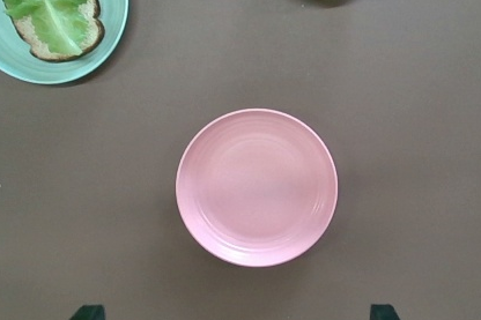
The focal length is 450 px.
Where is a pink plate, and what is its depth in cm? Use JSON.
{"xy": [257, 181], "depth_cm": 56.9}
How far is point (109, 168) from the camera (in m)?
0.57
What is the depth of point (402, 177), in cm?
57.0
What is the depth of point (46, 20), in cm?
51.5
